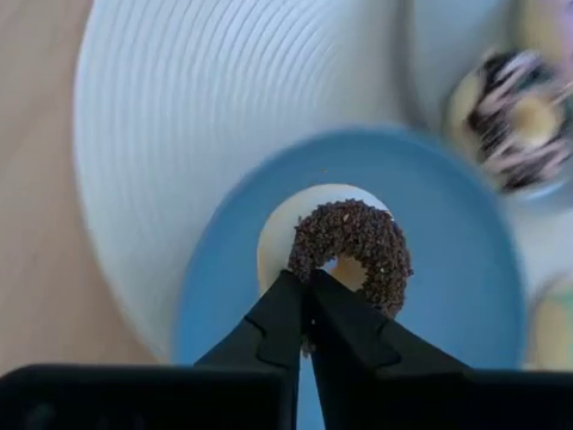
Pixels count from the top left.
Estimate how far from the lens point (347,129) is. -> about 18.5 cm
How far is point (226,43) from point (347,129)? -> about 7.4 cm
What's the z-distance of point (29,35) from the camera? -> about 15.3 cm
Can you tell me which is farther away, point (510,194) or point (226,43)? -> point (510,194)
Tell me if point (485,32) is beyond 10 cm from the camera. -> yes
I need to know which is nearer the camera, point (221,62) or point (529,85). -> point (221,62)
what is distance between point (29,35) and point (510,194) -> about 25.7 cm
